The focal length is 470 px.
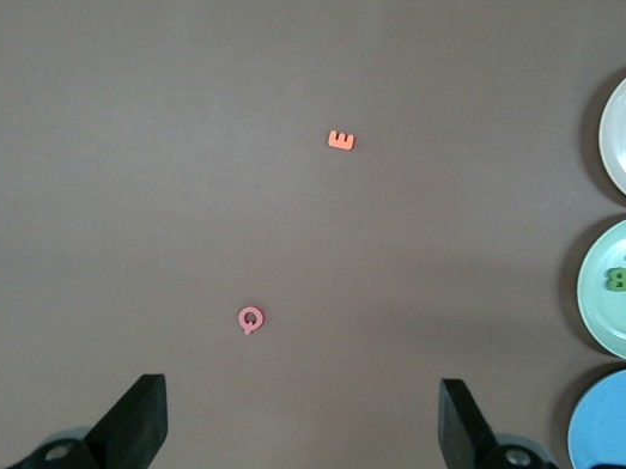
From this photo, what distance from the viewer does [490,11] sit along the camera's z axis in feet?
1.941

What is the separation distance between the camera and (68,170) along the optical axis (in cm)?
64.8

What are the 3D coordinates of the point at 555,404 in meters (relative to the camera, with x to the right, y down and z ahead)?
(0.335, 0.236, 0.626)

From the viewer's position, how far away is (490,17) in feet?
1.943

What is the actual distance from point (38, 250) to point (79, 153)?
5.82 inches

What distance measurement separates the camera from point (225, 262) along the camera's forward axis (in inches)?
25.31

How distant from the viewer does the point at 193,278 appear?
25.51 inches

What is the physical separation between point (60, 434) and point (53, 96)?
1.565 feet

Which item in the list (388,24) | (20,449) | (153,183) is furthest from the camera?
(20,449)

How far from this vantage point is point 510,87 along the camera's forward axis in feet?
1.961

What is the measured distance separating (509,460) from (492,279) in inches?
21.80

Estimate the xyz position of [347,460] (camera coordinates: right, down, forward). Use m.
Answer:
(0.049, 0.317, 0.653)

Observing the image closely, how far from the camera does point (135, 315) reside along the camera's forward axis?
65.8cm

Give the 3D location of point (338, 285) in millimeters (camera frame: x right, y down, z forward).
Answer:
(35, 69, 635)

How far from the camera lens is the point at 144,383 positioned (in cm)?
14.4

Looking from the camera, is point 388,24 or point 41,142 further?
point 41,142

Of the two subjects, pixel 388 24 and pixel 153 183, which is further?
pixel 153 183

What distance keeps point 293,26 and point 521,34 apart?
301mm

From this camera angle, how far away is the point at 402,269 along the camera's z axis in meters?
0.627

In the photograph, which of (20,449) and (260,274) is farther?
(20,449)

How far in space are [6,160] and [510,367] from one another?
2.465 ft

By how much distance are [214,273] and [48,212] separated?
0.810ft

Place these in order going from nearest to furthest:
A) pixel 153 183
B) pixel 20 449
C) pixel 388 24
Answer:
pixel 388 24
pixel 153 183
pixel 20 449
